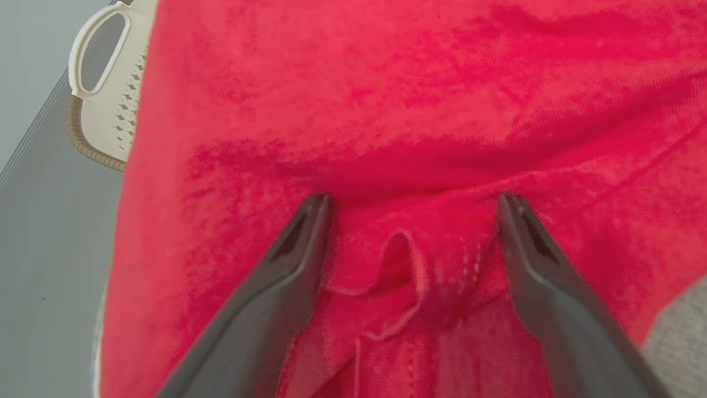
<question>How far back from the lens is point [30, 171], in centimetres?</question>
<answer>58.4 centimetres</answer>
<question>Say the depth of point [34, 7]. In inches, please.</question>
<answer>21.0 inches</answer>
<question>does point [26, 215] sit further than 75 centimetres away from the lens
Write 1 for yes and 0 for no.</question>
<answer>0</answer>
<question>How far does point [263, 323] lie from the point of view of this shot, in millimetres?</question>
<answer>74 millimetres</answer>
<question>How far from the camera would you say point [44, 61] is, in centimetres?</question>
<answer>57.1 centimetres</answer>
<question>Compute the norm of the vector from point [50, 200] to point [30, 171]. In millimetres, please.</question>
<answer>62 millimetres</answer>
